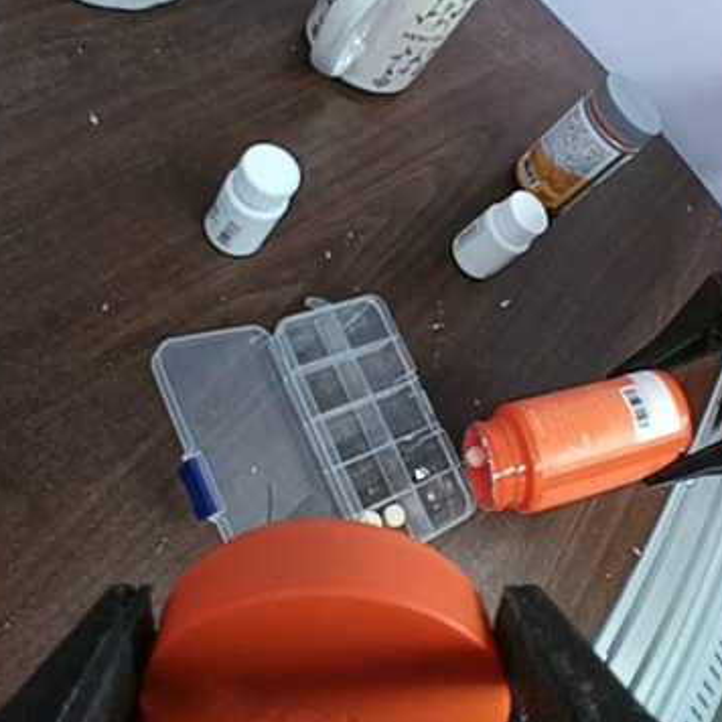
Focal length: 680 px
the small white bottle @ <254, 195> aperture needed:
0.032 m
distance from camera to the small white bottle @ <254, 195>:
0.317 m
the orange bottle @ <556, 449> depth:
0.276 m
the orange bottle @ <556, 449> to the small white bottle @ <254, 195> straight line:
0.178 m
